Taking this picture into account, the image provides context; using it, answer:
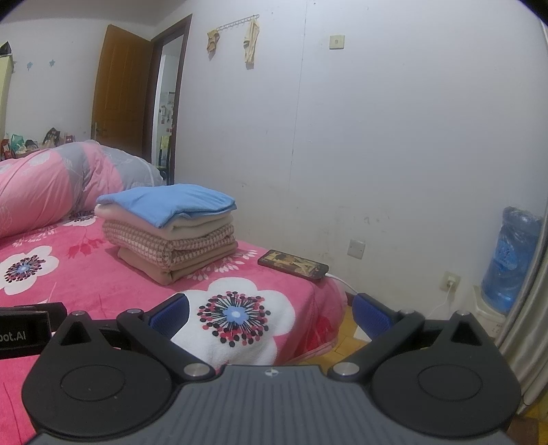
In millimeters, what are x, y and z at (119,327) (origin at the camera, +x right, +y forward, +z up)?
(-55, 76, -33)

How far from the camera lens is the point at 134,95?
2.07 m

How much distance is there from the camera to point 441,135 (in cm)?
86.7

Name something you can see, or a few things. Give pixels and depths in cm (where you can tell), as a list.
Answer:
- blue water jug (510, 260)
- blue garment (171, 201): 46.4 cm
- pink flowered bed (86, 274): 47.6 cm
- open door (120, 92): 187.6 cm
- phone (293, 265): 59.0 cm

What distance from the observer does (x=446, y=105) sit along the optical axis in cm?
81.0

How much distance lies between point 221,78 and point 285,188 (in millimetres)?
945

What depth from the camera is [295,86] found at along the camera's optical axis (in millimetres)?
1231

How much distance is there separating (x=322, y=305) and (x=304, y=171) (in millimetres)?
933

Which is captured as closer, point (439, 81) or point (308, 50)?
point (439, 81)

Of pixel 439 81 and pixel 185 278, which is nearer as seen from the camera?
pixel 185 278

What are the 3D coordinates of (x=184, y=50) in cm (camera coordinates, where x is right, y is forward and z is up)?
(-77.7, 172.6, 163.3)

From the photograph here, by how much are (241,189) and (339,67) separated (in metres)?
0.96

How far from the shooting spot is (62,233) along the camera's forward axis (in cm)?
64.6

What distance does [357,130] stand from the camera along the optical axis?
1105 millimetres

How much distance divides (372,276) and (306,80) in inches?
42.67

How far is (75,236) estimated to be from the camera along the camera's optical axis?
2.113 feet

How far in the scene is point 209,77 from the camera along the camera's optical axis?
5.274 ft

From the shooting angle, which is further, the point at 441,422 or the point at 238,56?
the point at 238,56
